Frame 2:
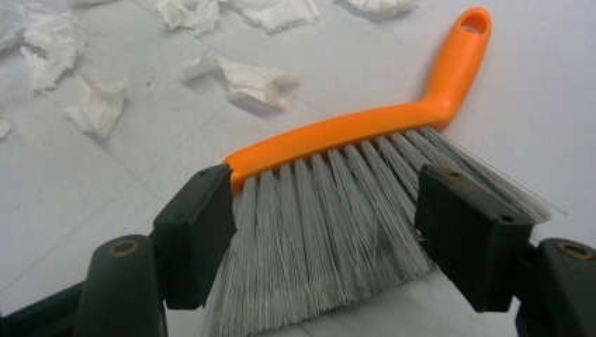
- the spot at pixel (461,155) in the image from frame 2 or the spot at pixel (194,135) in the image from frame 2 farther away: The spot at pixel (194,135) in the image from frame 2
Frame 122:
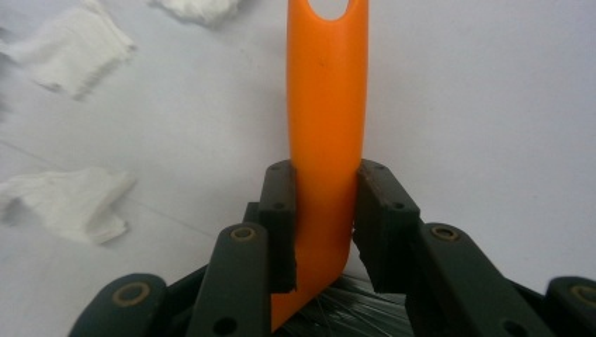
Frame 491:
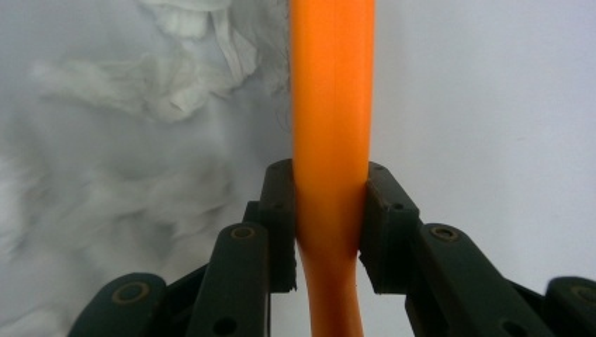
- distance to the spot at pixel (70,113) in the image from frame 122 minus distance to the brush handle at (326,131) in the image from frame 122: 6.2 cm
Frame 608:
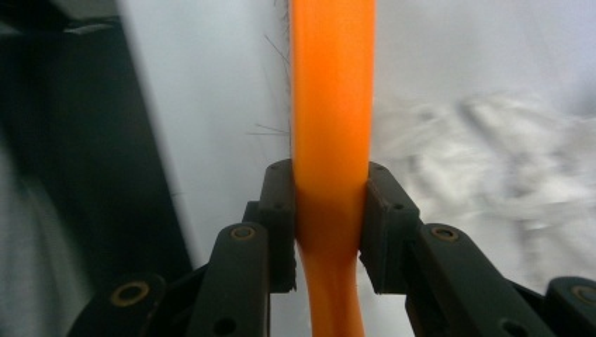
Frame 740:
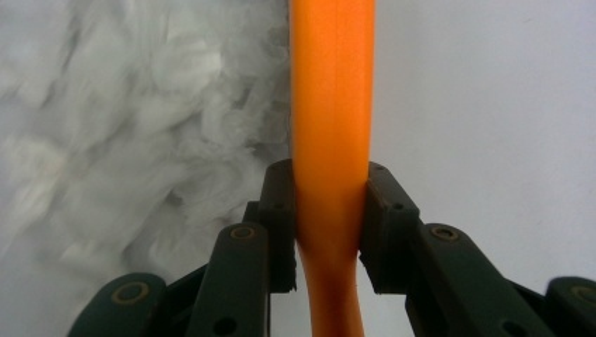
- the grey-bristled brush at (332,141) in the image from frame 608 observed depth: 8.4 cm
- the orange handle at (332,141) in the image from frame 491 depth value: 8.4 cm
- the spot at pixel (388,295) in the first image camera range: 12.4 cm
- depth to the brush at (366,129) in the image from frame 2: 14.3 cm
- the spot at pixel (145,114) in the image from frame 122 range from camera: 14.7 cm
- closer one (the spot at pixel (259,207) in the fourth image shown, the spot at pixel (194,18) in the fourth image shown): The spot at pixel (259,207) in the fourth image shown
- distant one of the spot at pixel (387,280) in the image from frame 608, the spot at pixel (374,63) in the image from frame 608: The spot at pixel (374,63) in the image from frame 608
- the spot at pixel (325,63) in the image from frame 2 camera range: 19.3 cm
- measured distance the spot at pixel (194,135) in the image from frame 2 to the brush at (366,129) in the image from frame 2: 9.0 cm
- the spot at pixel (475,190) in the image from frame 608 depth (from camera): 14.9 cm
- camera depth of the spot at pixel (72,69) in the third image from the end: 12.9 cm
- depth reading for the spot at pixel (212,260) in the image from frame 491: 6.3 cm
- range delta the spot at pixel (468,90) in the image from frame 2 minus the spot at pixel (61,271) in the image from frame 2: 5.4 cm
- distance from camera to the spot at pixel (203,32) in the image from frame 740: 14.4 cm
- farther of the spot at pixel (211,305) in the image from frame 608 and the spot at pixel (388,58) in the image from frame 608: The spot at pixel (388,58) in the image from frame 608
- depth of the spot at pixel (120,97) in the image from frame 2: 16.8 cm
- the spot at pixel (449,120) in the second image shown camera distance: 14.1 cm
